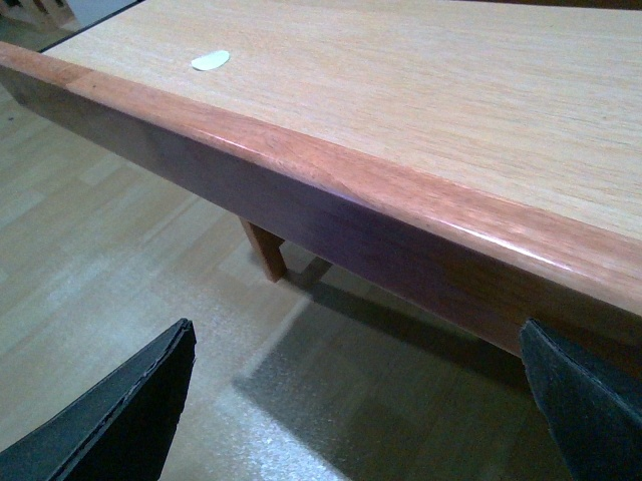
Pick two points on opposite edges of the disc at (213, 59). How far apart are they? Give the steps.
Real size ~ 2.4 cm
Opposite edges: (192, 67), (228, 55)
Apparent size = sqrt((228 - 192)**2 + (67 - 55)**2) = 38 px
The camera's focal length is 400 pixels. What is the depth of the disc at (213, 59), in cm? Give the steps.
Distance = focal length * real size / apparent size = 400 * 2.4 / 38 = 25.3 cm
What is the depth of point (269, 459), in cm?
72.8
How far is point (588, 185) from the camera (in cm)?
13.3
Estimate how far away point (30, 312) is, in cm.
108.6
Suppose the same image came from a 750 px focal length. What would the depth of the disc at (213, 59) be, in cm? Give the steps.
Distance = focal length * real size / apparent size = 750 * 2.4 / 38 = 47.4 cm
